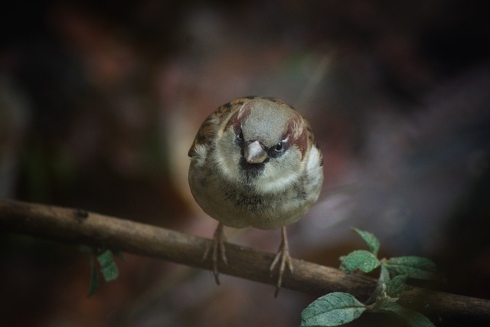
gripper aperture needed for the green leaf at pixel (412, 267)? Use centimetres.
Close to 0.9 cm.
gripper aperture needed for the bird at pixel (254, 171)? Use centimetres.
Close to 6.0 cm.
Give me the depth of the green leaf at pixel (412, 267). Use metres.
Its depth is about 0.373 m.
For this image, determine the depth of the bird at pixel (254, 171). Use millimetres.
It's roughly 400 mm from the lens.
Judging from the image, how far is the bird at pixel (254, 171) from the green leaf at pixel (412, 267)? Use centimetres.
Somewhere around 8.1 cm.
